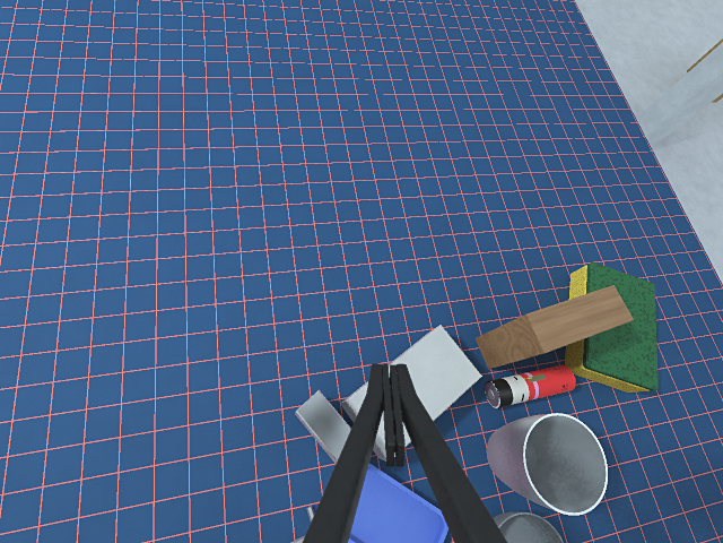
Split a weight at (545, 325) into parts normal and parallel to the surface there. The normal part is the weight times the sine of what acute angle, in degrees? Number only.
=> 90
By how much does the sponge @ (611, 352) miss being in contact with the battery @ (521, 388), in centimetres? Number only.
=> 0.8
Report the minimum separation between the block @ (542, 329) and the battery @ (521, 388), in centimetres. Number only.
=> 0.9
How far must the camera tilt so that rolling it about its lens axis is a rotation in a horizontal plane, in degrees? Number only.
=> 24
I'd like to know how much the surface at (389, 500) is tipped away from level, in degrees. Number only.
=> 0
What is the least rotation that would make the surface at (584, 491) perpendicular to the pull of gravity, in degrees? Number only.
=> 87
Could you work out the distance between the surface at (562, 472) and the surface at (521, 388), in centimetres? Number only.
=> 6.1
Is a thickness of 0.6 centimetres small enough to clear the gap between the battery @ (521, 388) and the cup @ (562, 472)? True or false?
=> True
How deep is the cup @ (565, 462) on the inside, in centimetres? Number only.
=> 6.3
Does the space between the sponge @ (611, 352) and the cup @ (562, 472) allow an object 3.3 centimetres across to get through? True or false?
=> True
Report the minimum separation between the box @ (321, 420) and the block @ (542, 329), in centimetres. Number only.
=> 12.7
